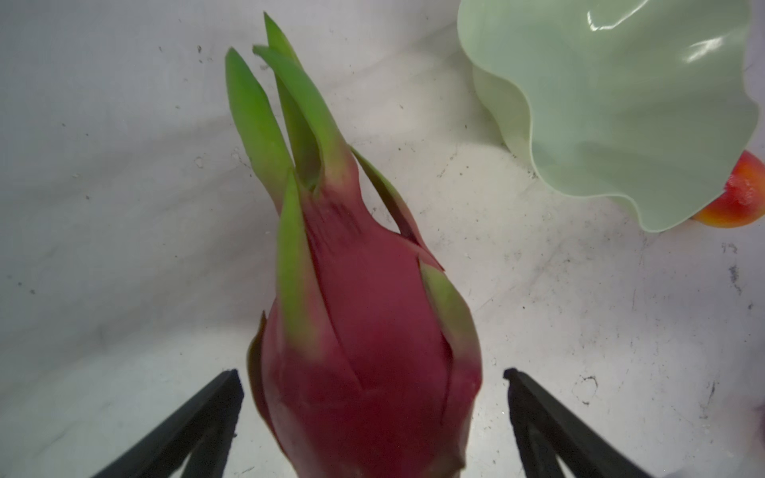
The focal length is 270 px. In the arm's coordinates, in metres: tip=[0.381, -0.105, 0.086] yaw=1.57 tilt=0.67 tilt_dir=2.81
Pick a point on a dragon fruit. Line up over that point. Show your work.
Dragon fruit: at (365, 352)
Spot straight below the gripper: (374, 390)
Error right in the image ≈ -0.008 m
Error up in the image ≈ 0.016 m
Image right, in the arm's axes = (cos(yaw), sin(yaw)) = (cos(1.57), sin(1.57)) = (0.001, 1.000)
Image up, in the arm's axes = (-sin(yaw), cos(yaw)) = (-1.000, 0.001)
Move = error right × image right + error up × image up = -0.008 × (0.001, 1.000) + 0.016 × (-1.000, 0.001) = (-0.016, -0.008) m
New position = tip + move = (0.381, -0.105) + (-0.016, -0.008) = (0.365, -0.113) m
Length of the move = √((-0.016)² + (-0.008)²) = 0.018 m
Lined up before the move (within 0.02 m)? 0.018 < 0.02, so yes
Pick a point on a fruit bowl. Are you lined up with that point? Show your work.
Fruit bowl: at (609, 85)
Spot straight below the gripper: (374, 390)
Error right in the image ≈ 0.218 m
Error up in the image ≈ 0.186 m
Image right, in the arm's axes = (cos(yaw), sin(yaw)) = (cos(1.57), sin(1.57)) = (0.001, 1.000)
Image up, in the arm's axes = (-sin(yaw), cos(yaw)) = (-1.000, 0.001)
Move = error right × image right + error up × image up = 0.218 × (0.001, 1.000) + 0.186 × (-1.000, 0.001) = (-0.186, 0.218) m
New position = tip + move = (0.381, -0.105) + (-0.186, 0.218) = (0.195, 0.113) m
Length of the move = √((-0.186)² + 0.218²) = 0.287 m
Lined up (within 0.02 m)? 0.287 ≥ 0.02, so no
